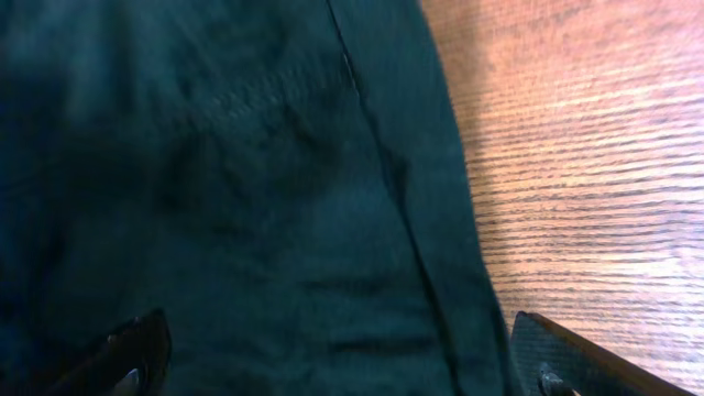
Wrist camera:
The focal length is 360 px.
Compute the depth of the dark garment at pixel (233, 177) in camera coordinates. Answer in cm. Leave out the unit.
=> 14.5
how far is the dark garment at pixel (233, 177) off the gripper centerline, left or right, in cm? Leave out the unit. Positive means right.
=> -4.7
Please report the up or down distance, in the wrist camera image, between the gripper's pointing line and the dark garment at pixel (233, 177). Answer in cm. Leave out the unit. Count up as positive.
=> 1.8
